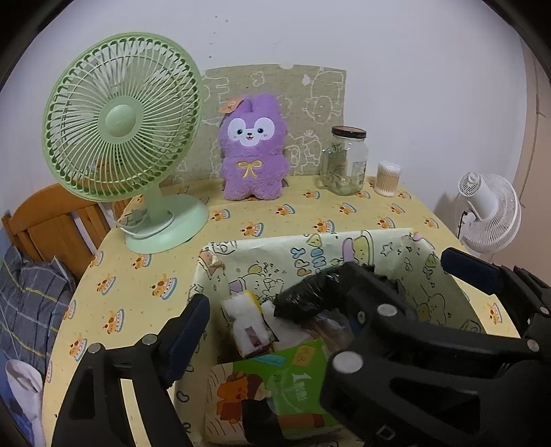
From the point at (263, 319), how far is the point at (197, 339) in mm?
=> 52
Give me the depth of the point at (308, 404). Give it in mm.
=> 73
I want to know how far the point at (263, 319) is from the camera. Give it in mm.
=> 130
